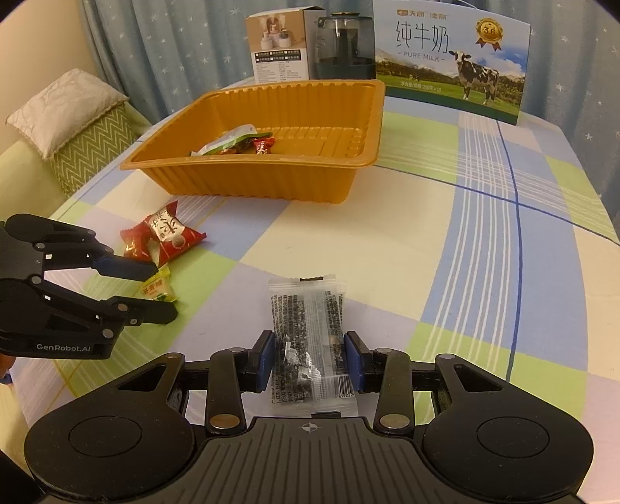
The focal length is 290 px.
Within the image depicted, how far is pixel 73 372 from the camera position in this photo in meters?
0.174

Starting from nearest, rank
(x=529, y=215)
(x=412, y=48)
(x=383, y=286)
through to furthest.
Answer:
(x=383, y=286), (x=529, y=215), (x=412, y=48)

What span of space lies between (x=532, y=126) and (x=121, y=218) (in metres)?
0.692

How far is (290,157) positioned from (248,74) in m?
0.815

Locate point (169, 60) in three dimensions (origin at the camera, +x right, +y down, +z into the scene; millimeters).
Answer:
(-563, -831, 842)

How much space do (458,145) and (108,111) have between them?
1.216 m

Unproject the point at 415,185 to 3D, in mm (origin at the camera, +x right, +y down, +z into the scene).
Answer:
(109, -85, 276)

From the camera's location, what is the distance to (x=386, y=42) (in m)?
0.382

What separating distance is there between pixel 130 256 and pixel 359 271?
0.679ft

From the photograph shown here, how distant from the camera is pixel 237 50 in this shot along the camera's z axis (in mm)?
726

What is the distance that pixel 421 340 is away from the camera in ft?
0.570

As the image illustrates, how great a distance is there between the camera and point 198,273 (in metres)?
0.231

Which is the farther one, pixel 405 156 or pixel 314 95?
pixel 314 95

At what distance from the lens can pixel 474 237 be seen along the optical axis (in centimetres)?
22.3

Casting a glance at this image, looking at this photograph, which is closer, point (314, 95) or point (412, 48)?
point (314, 95)

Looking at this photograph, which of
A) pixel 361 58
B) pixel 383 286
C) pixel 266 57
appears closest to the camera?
pixel 383 286

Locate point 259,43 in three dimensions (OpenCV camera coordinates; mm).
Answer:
(-106, -473, 470)

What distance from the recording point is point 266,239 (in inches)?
9.75

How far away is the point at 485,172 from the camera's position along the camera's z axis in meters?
0.281

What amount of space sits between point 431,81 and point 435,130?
0.144 metres

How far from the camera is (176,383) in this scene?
0.236ft

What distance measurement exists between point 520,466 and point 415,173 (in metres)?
0.300

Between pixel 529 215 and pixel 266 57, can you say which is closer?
pixel 529 215
